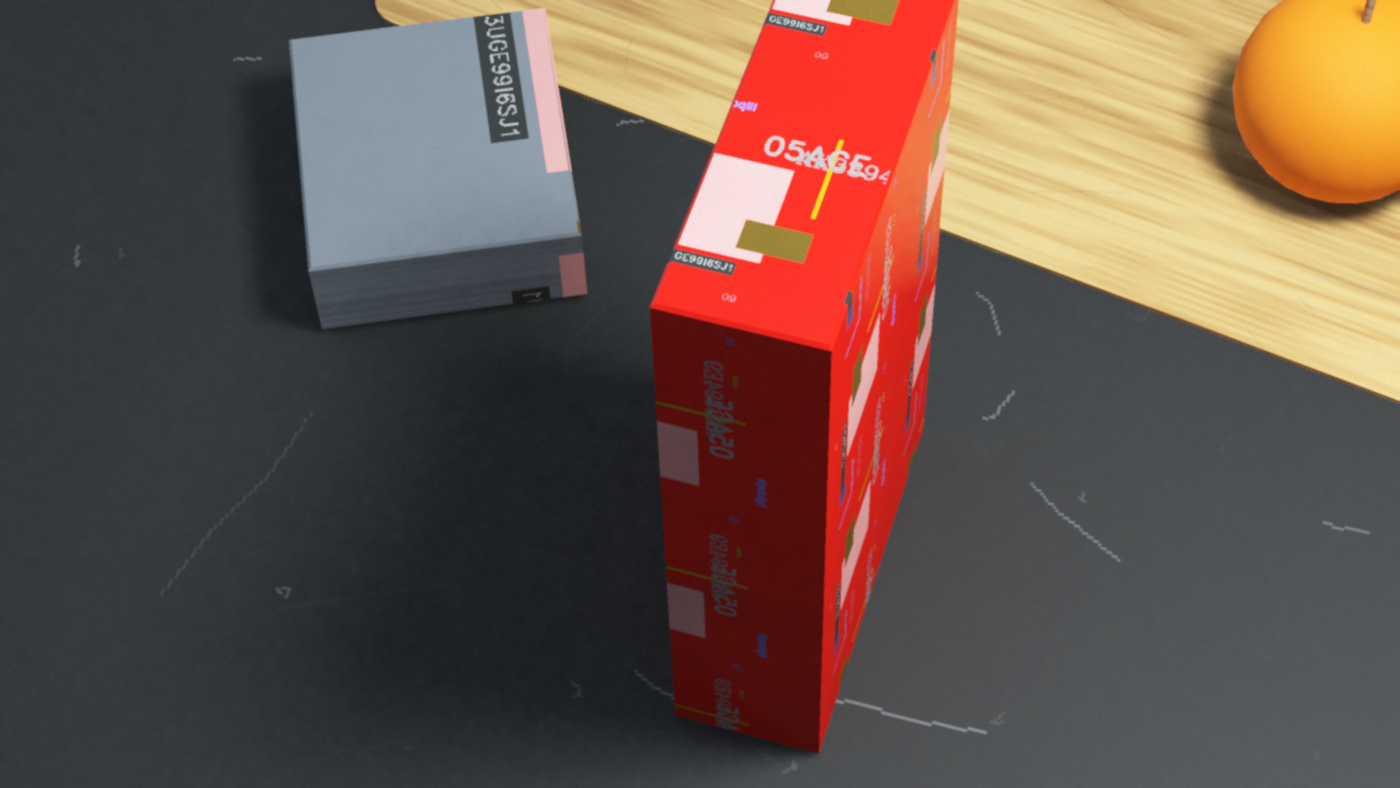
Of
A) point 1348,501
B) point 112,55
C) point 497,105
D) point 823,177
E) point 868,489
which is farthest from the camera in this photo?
point 112,55

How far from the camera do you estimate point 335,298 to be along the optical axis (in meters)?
0.71

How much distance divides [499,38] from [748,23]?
0.260ft

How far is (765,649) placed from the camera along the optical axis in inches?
24.10

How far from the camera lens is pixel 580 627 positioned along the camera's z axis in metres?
0.67

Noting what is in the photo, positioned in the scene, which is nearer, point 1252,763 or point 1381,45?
point 1252,763

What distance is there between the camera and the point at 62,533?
687 mm

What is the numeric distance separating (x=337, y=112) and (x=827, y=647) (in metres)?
0.22

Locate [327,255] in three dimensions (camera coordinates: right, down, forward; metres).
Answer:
(-0.097, -0.036, 0.700)

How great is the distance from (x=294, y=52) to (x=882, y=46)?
0.791 feet

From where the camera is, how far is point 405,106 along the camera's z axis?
728mm

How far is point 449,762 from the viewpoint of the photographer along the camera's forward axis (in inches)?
25.50

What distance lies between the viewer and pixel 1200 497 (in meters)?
0.69

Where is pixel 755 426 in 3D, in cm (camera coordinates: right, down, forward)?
(1.1, 0.6, 53.9)

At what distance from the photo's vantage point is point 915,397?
2.180ft

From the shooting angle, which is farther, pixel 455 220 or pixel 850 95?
pixel 455 220
